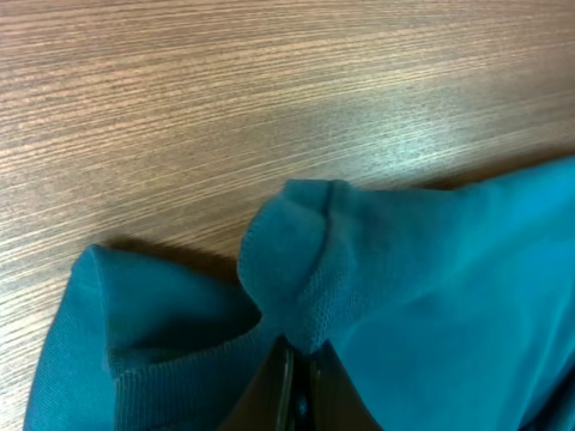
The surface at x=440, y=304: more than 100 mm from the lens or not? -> yes
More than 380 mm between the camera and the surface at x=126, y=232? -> no
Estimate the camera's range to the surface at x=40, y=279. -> 196 mm
